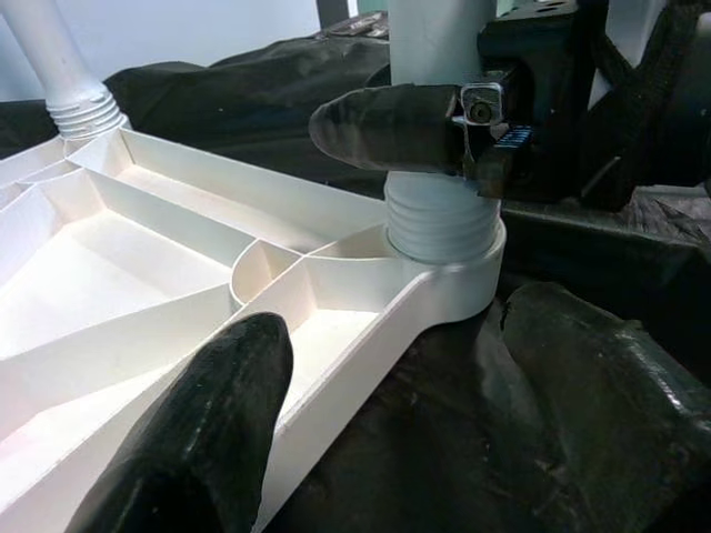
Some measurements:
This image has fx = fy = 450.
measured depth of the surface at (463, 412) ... 17 centimetres.
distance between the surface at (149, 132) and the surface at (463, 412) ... 36 centimetres.
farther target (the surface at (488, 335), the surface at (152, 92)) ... The surface at (152, 92).
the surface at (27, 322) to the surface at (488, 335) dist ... 23 centimetres.
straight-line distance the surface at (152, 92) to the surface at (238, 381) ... 46 centimetres.
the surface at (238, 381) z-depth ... 7 centimetres.
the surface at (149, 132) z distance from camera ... 40 centimetres.
